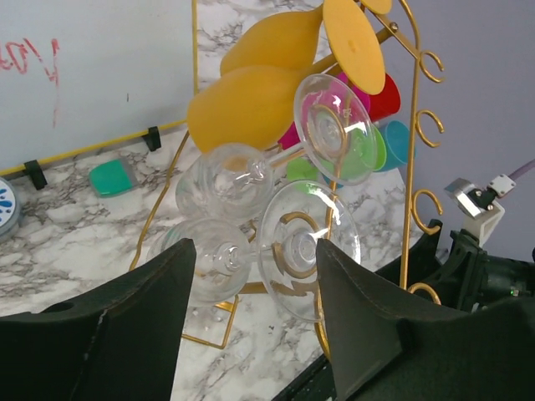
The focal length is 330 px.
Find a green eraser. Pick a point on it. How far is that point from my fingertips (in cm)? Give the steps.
Where the fingertips would meet: pixel (255, 246), depth ≈ 14.9 cm
Green eraser: pixel (112, 179), depth ≈ 42.3 cm
Ahead = object depth − fingertip depth = 42.3 − 14.9 = 27.4 cm
Right of the fingertips ≈ -19.8 cm
Down from the fingertips ≈ -5.2 cm
Total distance = √(ahead² + right² + down²) = √(27.4² + (-19.8)² + (-5.2)²) = 34.2 cm
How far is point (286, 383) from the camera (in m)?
0.52
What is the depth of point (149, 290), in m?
0.09
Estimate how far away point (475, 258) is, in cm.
32.3
